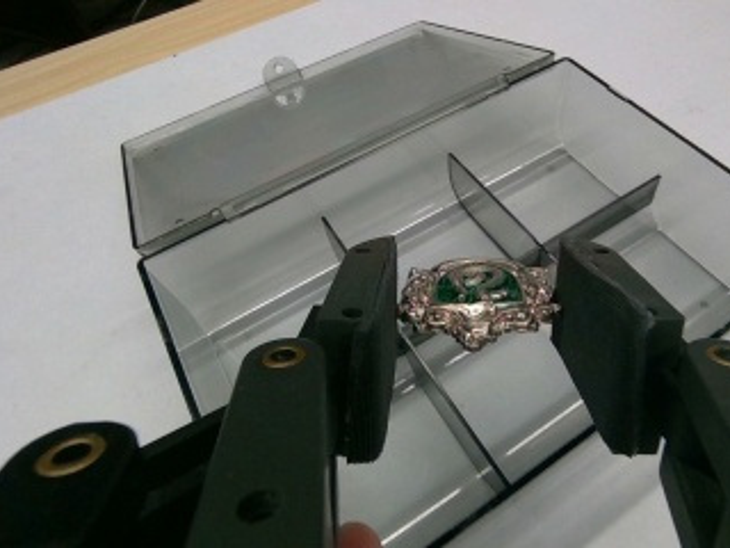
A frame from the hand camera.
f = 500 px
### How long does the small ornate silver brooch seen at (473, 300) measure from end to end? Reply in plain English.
It's 1.2 inches long.

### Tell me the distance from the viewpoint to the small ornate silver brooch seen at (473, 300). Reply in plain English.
Somewhere near 3.6 inches.

